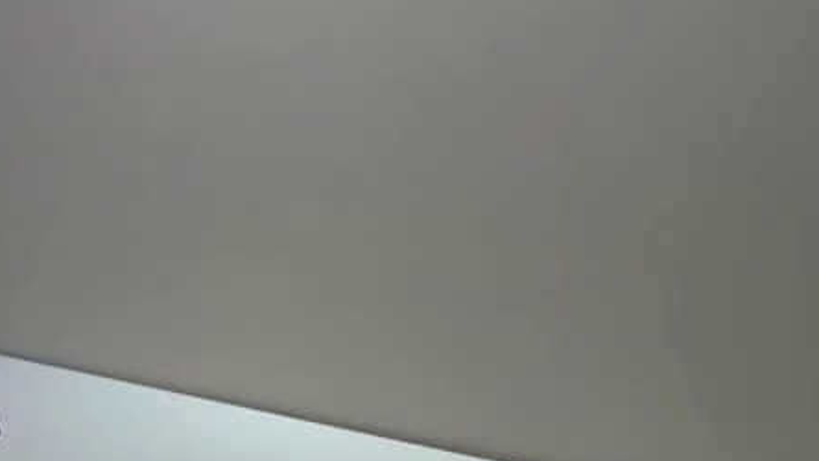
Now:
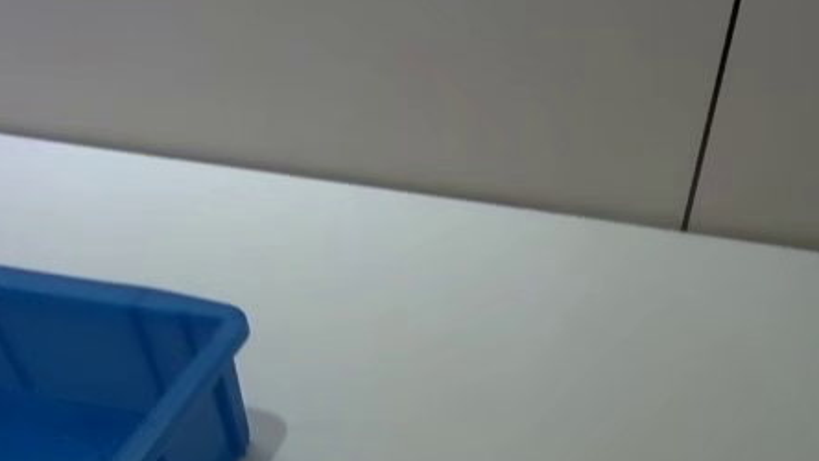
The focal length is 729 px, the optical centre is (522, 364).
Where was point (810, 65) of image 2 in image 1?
out of view
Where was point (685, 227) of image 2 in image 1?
out of view
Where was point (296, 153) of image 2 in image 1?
[493, 443]
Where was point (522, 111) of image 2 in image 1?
[691, 422]
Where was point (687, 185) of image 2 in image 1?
out of view
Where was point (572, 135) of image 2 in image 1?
[736, 444]
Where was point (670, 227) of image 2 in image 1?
out of view
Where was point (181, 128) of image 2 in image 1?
[404, 417]
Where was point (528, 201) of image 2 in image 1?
out of view
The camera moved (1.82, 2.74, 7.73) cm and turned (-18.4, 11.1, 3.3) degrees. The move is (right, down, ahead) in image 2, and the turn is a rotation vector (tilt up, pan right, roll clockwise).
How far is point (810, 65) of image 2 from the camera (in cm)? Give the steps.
Same point in image 1: out of view, so can't triangulate
Depth ≈ 44.3 cm
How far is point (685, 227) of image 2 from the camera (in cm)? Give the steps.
Same point in image 1: out of view, so can't triangulate
Depth ≈ 53.2 cm
